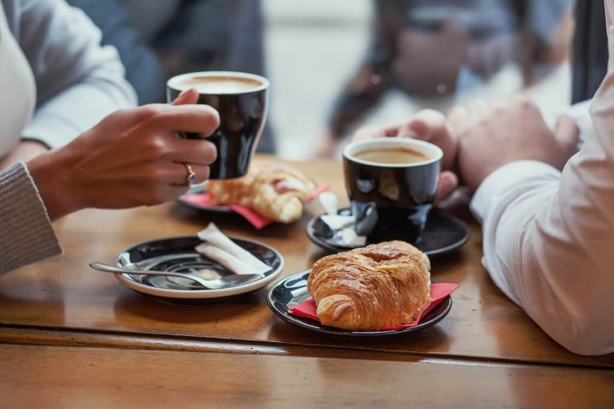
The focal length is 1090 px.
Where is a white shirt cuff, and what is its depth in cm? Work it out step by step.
Position in the image: (506, 183)
Edges: (469, 205), (542, 161)
Apparent size = √((542 − 469)² + (205 − 161)²) = 85 px
True size ≈ 8.0 cm
Depth = focal length × true size / apparent size = 1090 × 8.0 / 85 = 102.6 cm
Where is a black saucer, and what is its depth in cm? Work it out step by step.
Position in the image: (300, 294)
Edges: (266, 299), (441, 320)
Apparent size = √((441 − 266)² + (320 − 299)²) = 176 px
True size ≈ 14.2 cm
Depth = focal length × true size / apparent size = 1090 × 14.2 / 176 = 87.9 cm
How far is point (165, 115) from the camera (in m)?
0.947
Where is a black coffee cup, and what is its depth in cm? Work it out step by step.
Position in the image: (391, 185)
Edges: (388, 239), (392, 138)
Apparent size = √((392 − 388)² + (239 − 138)²) = 101 px
True size ≈ 9.5 cm
Depth = focal length × true size / apparent size = 1090 × 9.5 / 101 = 102.5 cm
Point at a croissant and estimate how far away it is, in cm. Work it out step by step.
Position in the image: (371, 287)
Edges: (312, 296), (430, 277)
Apparent size = √((430 − 312)² + (296 − 277)²) = 120 px
True size ≈ 9.4 cm
Depth = focal length × true size / apparent size = 1090 × 9.4 / 120 = 85.4 cm
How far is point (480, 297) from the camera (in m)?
0.931
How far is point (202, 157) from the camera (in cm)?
97.7
